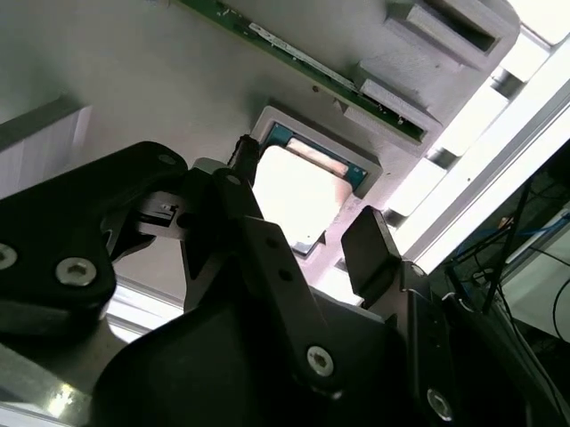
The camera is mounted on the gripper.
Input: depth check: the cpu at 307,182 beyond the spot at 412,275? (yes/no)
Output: Yes
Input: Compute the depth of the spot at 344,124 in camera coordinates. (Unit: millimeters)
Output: 155 millimeters
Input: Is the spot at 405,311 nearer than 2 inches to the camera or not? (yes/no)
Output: No
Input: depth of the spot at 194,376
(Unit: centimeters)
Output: 6.1 centimeters
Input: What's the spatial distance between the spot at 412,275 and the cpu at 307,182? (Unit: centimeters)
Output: 6.0 centimeters
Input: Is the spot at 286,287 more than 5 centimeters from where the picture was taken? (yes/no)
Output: Yes
